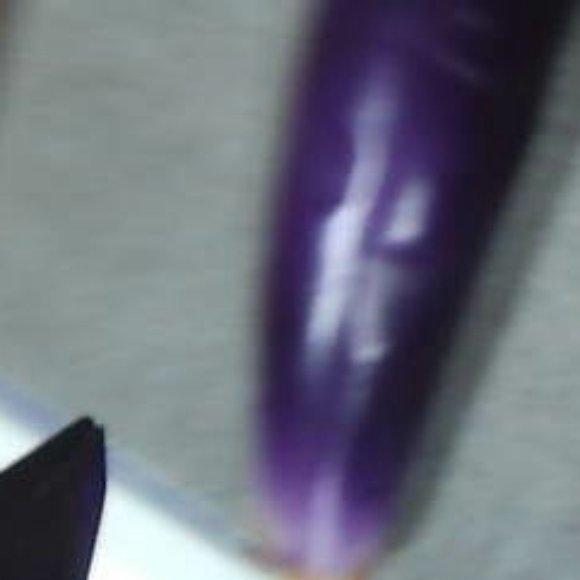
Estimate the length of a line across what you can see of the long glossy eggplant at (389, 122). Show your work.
Actual size ≈ 4.6 cm
Opposite edges: (295, 90), (520, 167)
Apparent size = √((520 − 295)² + (167 − 90)²) = 238 px
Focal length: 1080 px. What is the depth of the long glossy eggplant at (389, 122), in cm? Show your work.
Distance = focal length × actual size / apparent size = 1080 × 4.6 / 238 = 20.9 cm
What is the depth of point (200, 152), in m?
0.255
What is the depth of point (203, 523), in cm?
25.6
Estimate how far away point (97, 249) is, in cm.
26.3
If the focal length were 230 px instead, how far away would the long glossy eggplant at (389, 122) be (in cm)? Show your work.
Distance = focal length × actual size / apparent size = 230 × 4.6 / 238 = 4.4 cm
